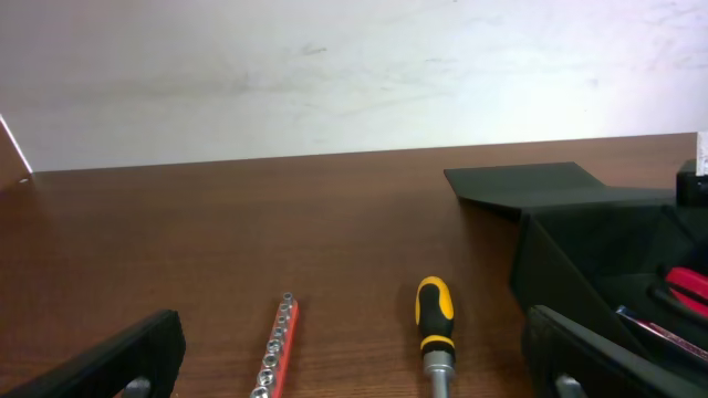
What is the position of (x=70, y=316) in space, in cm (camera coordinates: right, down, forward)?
(-26.1, 10.7, 32.5)

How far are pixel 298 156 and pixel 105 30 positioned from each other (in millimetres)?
329

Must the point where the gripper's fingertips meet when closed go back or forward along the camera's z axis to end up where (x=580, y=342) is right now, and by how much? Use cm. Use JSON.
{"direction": "back", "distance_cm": 2.3}

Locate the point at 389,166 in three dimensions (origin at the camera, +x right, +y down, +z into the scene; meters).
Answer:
(0.055, -0.053, 0.573)

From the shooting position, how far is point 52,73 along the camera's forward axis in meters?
0.534

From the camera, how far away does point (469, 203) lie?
0.466m

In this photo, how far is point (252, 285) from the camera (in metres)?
0.352

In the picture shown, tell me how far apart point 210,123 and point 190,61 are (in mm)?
96

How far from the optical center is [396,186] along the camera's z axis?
51.4 cm

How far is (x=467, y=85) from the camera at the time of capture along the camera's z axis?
1.887 ft

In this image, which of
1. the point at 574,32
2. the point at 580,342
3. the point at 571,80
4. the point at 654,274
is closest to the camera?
the point at 580,342

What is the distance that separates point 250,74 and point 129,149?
9.70 inches

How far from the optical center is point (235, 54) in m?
0.534

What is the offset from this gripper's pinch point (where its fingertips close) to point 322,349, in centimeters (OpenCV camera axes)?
(-2.5, 8.6, 19.1)

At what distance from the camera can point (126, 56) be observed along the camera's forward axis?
52.8cm

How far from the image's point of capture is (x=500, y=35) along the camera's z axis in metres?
0.539

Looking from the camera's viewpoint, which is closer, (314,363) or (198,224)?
(314,363)

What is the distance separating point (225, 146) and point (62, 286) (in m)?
0.311

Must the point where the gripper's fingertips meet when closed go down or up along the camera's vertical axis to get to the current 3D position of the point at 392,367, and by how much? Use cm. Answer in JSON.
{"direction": "down", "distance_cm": 9.3}

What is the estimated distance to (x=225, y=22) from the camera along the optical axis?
0.512 m

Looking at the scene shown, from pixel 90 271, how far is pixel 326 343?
0.277 m

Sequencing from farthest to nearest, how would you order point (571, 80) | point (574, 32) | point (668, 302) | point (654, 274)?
point (571, 80) > point (574, 32) > point (654, 274) > point (668, 302)

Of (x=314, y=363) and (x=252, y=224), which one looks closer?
(x=314, y=363)

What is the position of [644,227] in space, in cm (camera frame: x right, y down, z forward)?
(25.3, 2.4, 31.0)

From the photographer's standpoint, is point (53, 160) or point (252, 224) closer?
point (252, 224)

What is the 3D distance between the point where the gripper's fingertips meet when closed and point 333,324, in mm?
225

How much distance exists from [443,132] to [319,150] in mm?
215
